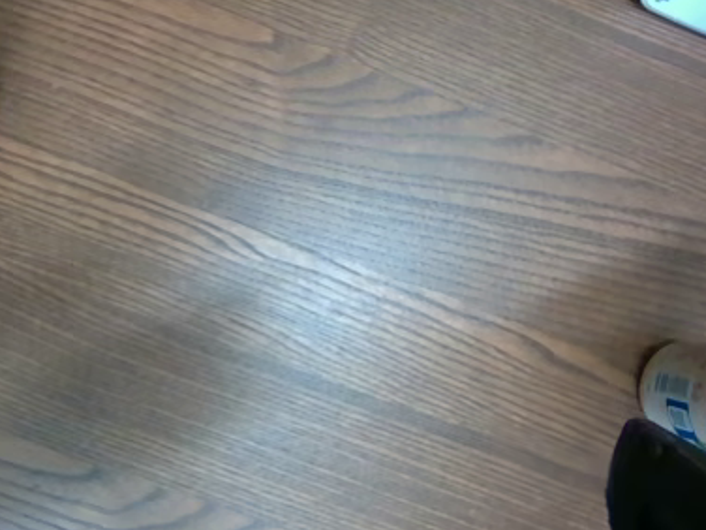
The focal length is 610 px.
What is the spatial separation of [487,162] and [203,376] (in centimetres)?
22.4

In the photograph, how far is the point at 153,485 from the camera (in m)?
0.35

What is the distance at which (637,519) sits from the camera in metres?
0.10

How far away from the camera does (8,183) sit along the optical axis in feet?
1.09

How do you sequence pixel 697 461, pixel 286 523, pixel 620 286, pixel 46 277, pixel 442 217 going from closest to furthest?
pixel 697 461, pixel 46 277, pixel 286 523, pixel 442 217, pixel 620 286

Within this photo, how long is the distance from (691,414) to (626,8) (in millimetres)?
264

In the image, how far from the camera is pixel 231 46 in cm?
36.9

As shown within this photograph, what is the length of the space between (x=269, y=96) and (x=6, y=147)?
16.2 cm

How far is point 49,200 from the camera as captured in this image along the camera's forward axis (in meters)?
0.34

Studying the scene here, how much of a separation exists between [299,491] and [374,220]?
6.71 inches

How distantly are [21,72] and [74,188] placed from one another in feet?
0.26

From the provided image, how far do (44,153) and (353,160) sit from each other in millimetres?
189

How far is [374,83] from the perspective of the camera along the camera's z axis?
15.39 inches

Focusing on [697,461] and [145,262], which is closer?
[697,461]

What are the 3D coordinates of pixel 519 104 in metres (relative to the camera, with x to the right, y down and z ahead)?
(0.106, -0.105, 0.415)

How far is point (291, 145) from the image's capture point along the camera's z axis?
37.6 cm

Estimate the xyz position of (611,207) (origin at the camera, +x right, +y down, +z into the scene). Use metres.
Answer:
(0.166, -0.038, 0.428)

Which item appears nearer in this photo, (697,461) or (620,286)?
(697,461)

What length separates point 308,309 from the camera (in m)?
0.38

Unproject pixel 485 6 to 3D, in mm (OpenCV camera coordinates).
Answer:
(85, -170, 412)

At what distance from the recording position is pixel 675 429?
399 mm

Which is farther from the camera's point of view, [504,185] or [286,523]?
[504,185]

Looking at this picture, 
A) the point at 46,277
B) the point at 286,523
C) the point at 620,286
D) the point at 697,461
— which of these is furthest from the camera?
the point at 620,286
